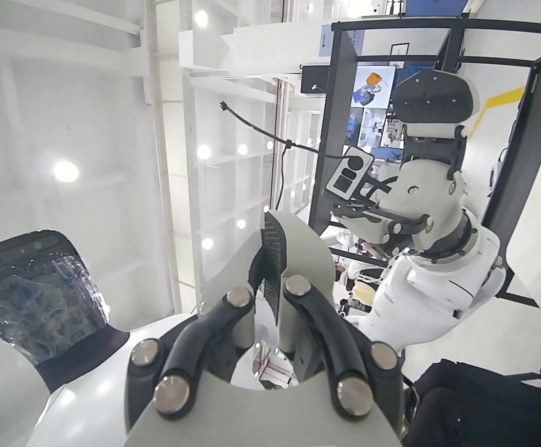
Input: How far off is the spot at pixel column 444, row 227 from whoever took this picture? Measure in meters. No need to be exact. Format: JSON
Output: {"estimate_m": 0.2}
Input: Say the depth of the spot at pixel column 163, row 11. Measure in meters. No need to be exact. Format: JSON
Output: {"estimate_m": 2.3}
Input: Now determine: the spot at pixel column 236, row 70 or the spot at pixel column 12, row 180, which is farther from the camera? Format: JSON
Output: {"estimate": "spot at pixel column 236, row 70"}
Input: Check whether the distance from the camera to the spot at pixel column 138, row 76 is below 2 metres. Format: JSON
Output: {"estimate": false}
